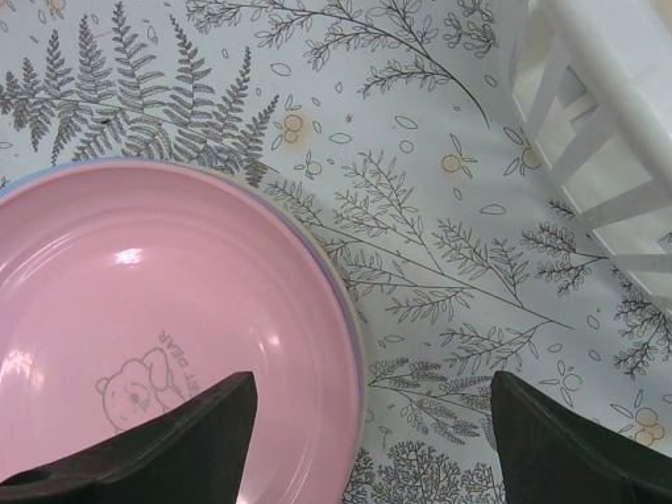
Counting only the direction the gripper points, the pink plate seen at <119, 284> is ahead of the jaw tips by 7.8 cm.
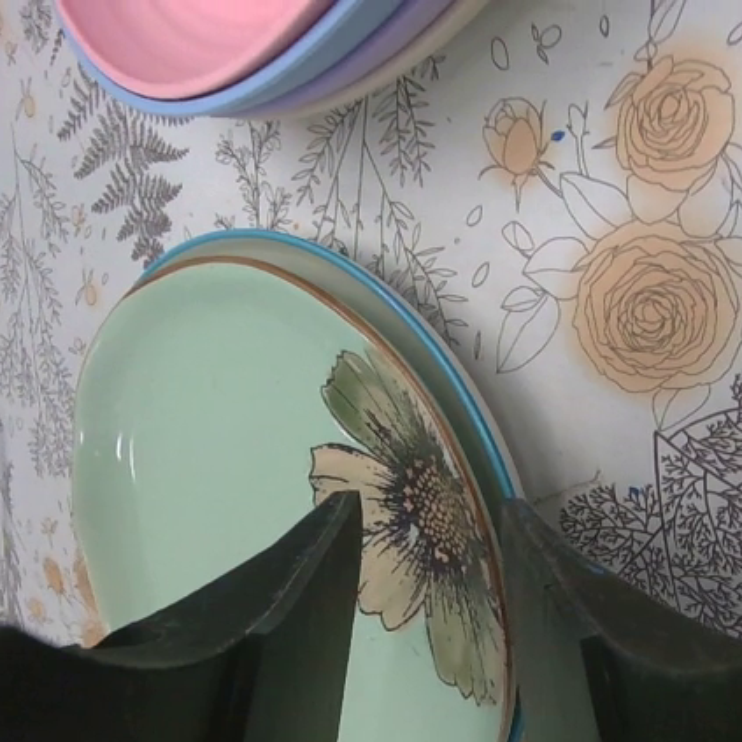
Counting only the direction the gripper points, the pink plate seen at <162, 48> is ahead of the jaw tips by 10.9 cm.
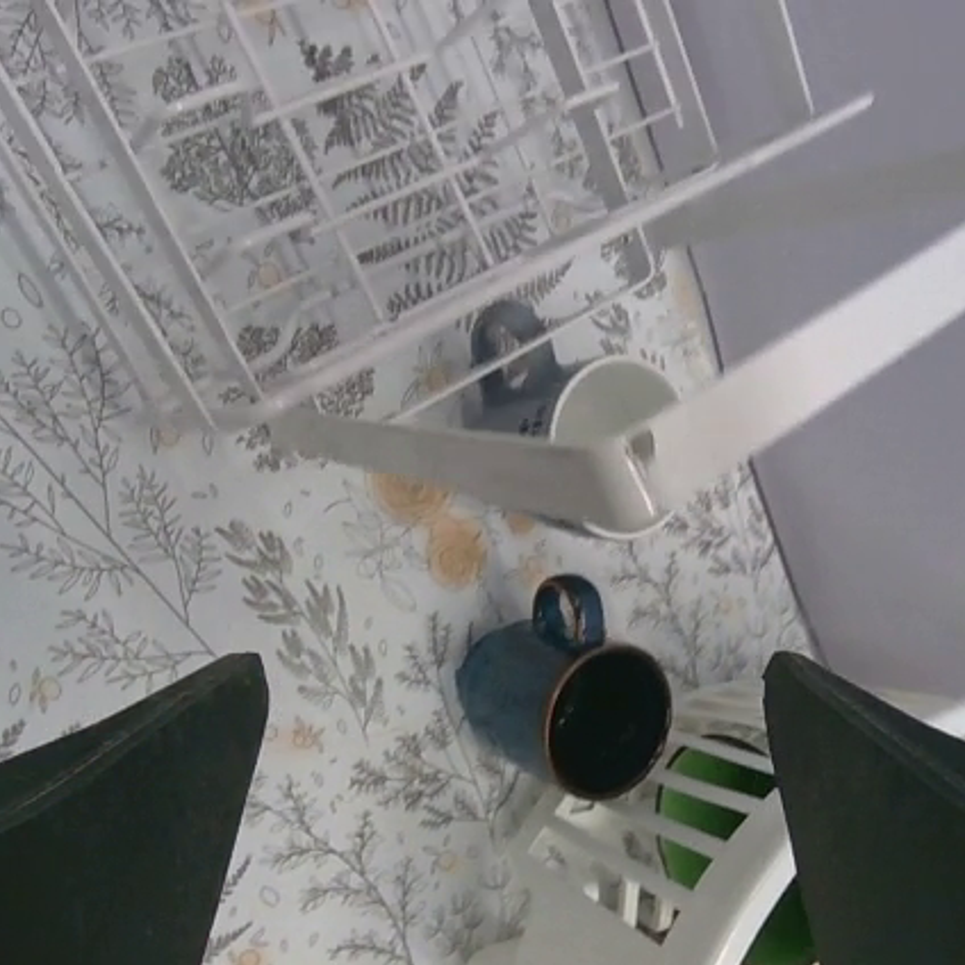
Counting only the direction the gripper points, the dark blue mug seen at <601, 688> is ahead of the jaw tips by 12.1 cm.
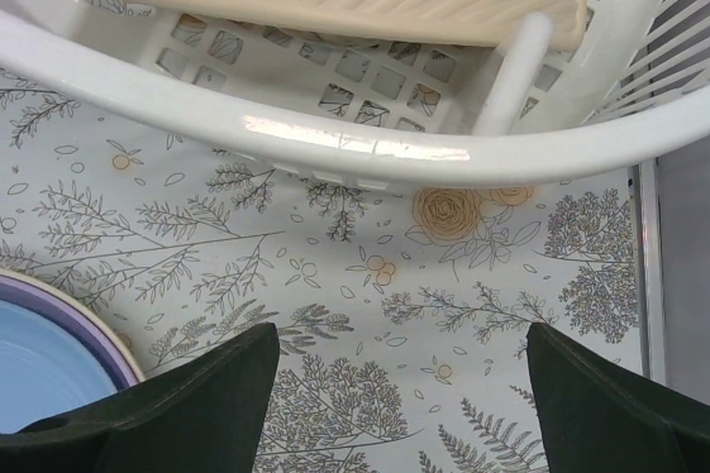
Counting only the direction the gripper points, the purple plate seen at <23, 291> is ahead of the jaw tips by 5.8 cm.
